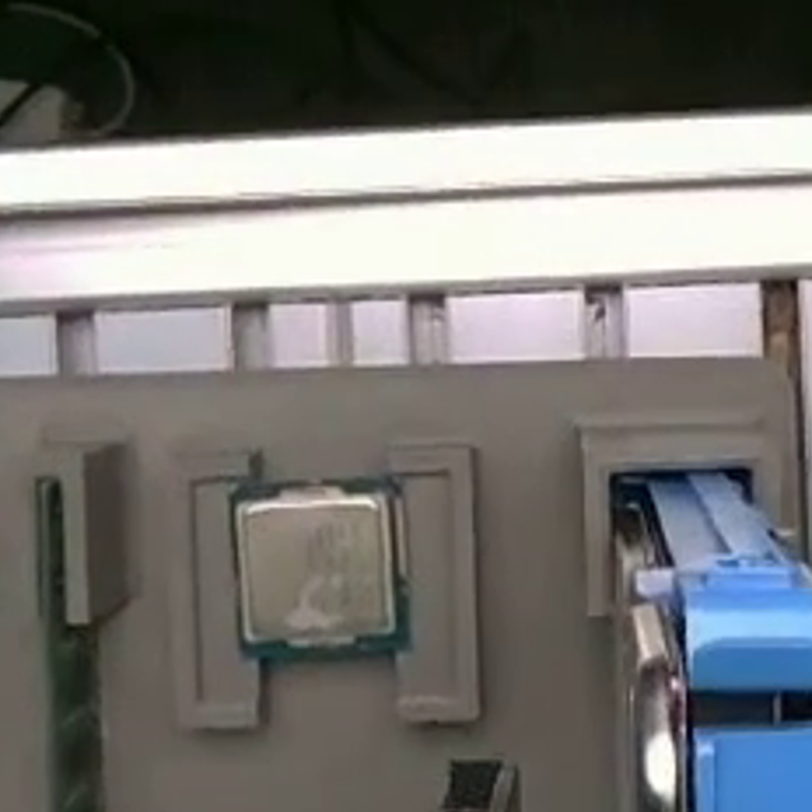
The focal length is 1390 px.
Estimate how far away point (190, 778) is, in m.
0.31
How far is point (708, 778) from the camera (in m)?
0.15
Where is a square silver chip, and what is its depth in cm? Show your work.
Position in the image: (313, 544)
Edge pixels: (316, 483), (322, 651)
Apparent span = sqrt((322 - 316)^2 + (651 - 483)^2) = 168 px
Physical span ≈ 3.6 cm
Depth = focal length * physical span / apparent span = 1390 * 3.6 / 168 = 29.8 cm
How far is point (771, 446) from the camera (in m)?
0.29
